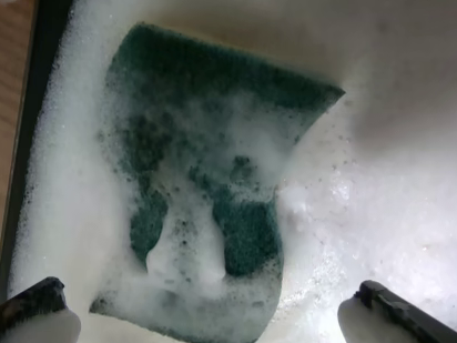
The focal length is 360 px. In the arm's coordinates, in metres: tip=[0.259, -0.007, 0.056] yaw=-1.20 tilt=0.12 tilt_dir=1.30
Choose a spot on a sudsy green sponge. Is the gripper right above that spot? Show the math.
Sudsy green sponge: pixel (206, 203)
Spot straight below the gripper: (215, 230)
Gap right in the picture ≈ -0.004 m
Gap up in the picture ≈ 0.010 m
Picture right, in the arm's axes = (cos(yaw), sin(yaw)) = (cos(-1.20), sin(-1.20)) = (0.362, -0.932)
Picture up, in the arm's axes = (-sin(yaw), cos(yaw)) = (0.932, 0.362)
Move = gap right × picture right + gap up × picture up = -0.004 × (0.362, -0.932) + 0.010 × (0.932, 0.362) = (0.008, 0.007) m
Goal = tip + move = (0.259, -0.007) + (0.008, 0.007) = (0.267, 0.000) m
Length of the move = √(0.008² + 0.007²) = 0.011 m
Lined up (within 0.02 m)? 0.011 < 0.02, so yes
